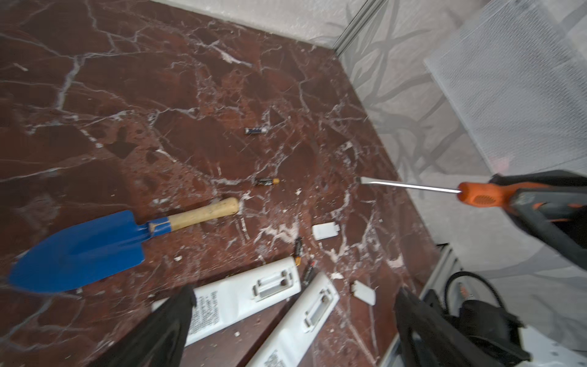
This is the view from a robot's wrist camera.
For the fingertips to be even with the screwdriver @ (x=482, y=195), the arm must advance 4 in.
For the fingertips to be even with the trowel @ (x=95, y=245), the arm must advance 4 in.
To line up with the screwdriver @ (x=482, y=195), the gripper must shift right.
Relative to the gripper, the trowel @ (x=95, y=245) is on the left.
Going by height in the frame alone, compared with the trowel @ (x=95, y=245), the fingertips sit lower.
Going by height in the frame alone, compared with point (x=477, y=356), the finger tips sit higher.
